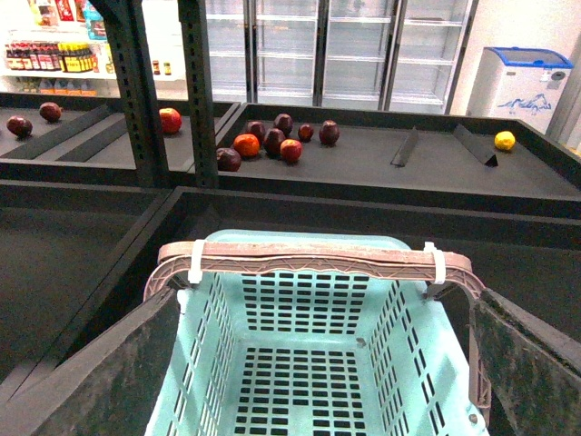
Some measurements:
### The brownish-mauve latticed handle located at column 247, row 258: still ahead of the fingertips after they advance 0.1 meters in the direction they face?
yes

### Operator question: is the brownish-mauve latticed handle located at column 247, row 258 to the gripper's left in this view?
yes

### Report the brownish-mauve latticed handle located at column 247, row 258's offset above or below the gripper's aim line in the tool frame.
down: 0.105 meters

